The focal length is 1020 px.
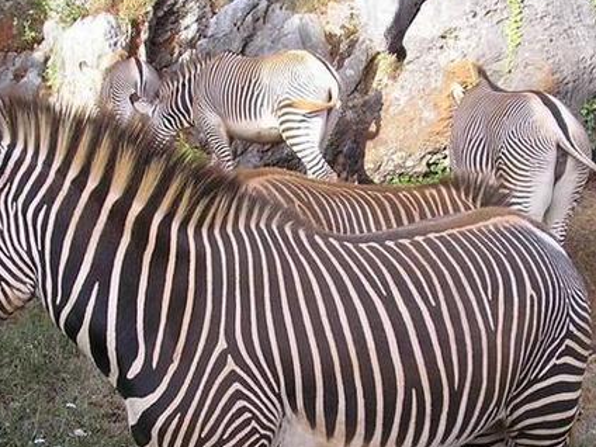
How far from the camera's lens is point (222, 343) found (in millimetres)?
3562

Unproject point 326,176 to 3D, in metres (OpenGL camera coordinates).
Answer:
(0.30, 0.50, -11.06)

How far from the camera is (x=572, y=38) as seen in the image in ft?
39.3

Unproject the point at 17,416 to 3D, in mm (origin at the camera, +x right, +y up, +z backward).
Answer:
(-1637, -1129, -5814)

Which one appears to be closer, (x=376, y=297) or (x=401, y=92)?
(x=376, y=297)

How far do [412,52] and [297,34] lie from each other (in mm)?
1505

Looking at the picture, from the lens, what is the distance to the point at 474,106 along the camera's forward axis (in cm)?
1064

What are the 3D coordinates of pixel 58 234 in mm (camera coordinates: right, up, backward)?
(-856, -37, -3593)

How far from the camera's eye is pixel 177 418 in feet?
11.4

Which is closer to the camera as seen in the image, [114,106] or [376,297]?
[376,297]

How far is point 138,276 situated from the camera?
3.61 meters

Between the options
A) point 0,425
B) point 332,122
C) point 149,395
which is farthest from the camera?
point 332,122

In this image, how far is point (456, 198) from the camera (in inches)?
231

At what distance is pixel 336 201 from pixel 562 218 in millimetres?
4716

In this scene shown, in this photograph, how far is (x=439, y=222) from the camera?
456 cm

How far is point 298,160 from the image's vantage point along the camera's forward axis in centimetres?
1242

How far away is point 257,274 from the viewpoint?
3.73 metres

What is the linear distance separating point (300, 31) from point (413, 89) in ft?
5.68

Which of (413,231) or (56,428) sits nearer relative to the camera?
(413,231)

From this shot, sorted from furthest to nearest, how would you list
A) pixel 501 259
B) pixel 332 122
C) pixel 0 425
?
1. pixel 332 122
2. pixel 0 425
3. pixel 501 259

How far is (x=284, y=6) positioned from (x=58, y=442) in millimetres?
8823

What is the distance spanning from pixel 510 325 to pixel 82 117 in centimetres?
189

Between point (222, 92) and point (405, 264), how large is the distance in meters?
8.12
